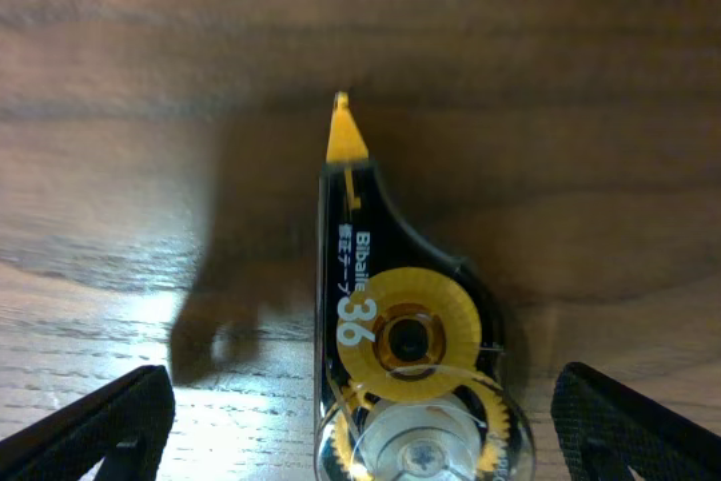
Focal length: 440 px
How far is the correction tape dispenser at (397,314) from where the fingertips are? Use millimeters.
25
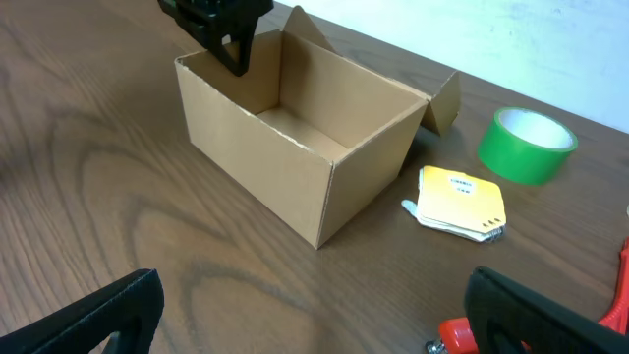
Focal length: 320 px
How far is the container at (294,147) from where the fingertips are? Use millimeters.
146
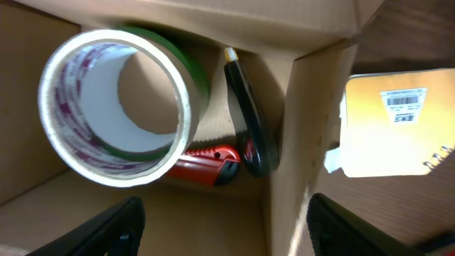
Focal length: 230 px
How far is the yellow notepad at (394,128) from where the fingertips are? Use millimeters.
154
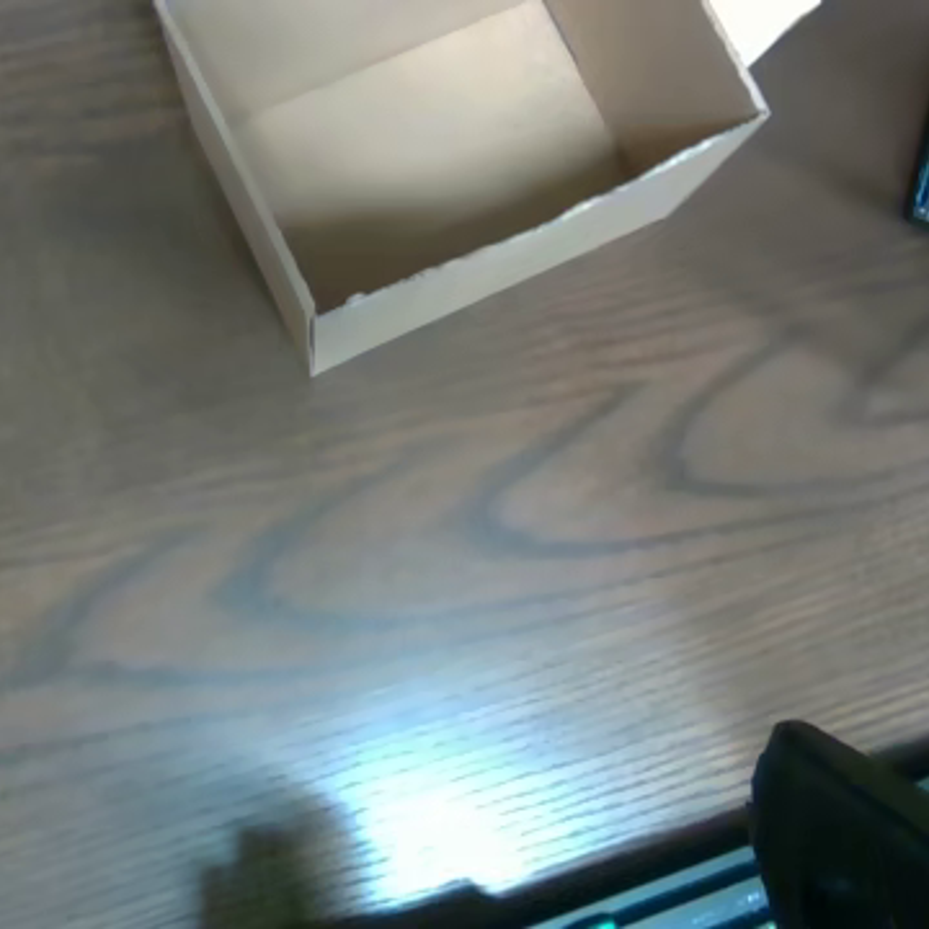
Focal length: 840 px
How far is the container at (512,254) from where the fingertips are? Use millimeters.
271
